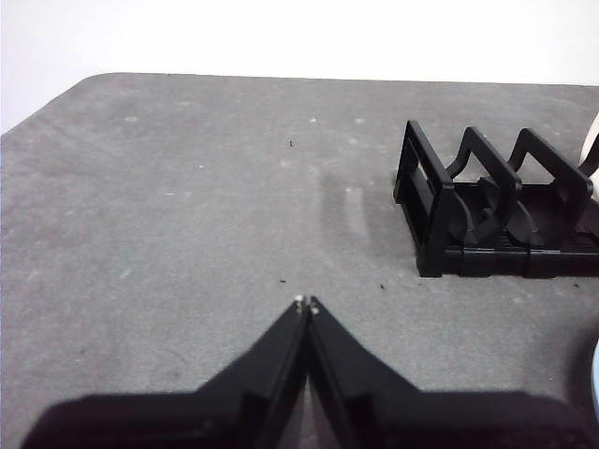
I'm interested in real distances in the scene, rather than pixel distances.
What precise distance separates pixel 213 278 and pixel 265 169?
0.567ft

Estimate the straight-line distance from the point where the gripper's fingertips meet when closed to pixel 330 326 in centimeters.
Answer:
2.5

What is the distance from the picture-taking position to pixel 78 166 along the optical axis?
435 millimetres

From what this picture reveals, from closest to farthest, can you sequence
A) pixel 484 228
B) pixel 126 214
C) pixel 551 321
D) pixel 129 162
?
pixel 551 321, pixel 484 228, pixel 126 214, pixel 129 162

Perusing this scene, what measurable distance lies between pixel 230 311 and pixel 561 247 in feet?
0.81

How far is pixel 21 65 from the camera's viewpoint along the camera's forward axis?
2.275 ft

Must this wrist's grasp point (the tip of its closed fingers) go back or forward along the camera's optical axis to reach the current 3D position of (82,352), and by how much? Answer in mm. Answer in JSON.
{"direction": "forward", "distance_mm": 115}

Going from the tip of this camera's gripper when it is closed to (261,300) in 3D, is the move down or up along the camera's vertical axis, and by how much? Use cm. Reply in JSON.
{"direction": "down", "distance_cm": 2.5}

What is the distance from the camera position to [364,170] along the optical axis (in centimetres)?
45.7

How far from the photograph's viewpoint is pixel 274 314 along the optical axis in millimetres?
278

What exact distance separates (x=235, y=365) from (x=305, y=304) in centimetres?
4.1

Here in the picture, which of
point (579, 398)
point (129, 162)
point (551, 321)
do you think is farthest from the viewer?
point (129, 162)

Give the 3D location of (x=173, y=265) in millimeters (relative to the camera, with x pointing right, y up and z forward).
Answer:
(-98, -30, 315)

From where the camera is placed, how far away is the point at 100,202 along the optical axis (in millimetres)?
381

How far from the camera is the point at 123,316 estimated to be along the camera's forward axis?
272 mm

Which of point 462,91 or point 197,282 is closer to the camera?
point 197,282

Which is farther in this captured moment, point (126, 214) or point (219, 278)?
point (126, 214)

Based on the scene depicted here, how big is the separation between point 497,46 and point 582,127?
21.9 centimetres

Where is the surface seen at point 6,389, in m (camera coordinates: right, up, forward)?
(-0.161, -0.088, 0.227)

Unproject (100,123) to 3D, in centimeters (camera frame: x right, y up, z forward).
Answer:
(-25.5, 12.6, 53.0)

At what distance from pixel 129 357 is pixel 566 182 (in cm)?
31.4

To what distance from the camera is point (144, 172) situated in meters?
0.43

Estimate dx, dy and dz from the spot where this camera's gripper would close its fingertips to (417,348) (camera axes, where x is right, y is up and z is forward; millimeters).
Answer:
(68, -49, 129)

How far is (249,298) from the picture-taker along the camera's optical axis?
0.29 metres

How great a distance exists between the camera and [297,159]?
471 mm

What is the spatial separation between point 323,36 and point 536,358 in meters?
0.60

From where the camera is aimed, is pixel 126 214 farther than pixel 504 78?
No
